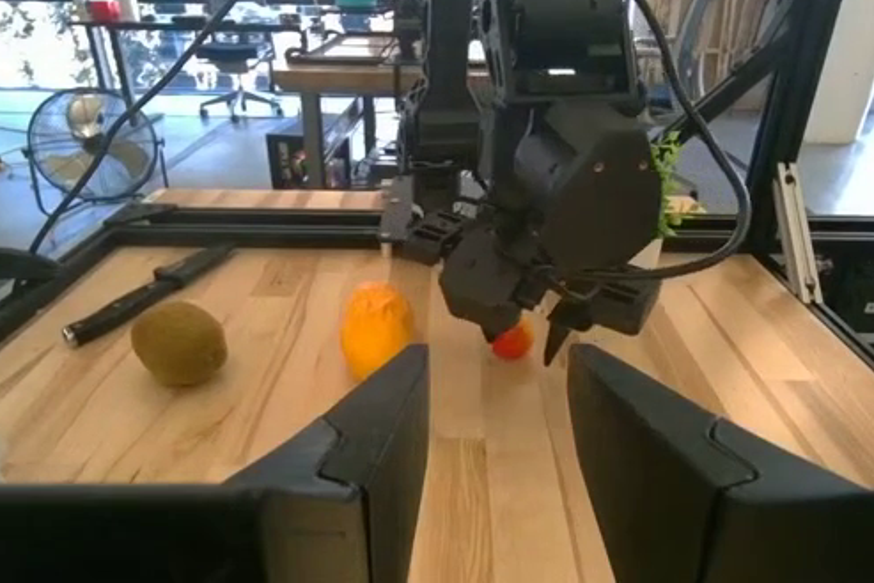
In a vertically flipped version of this photo, is the kiwi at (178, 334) on the left or right?
left

Pushing the kiwi from its left side in the image, would it travel toward the edge or the middle of the photo?
the middle

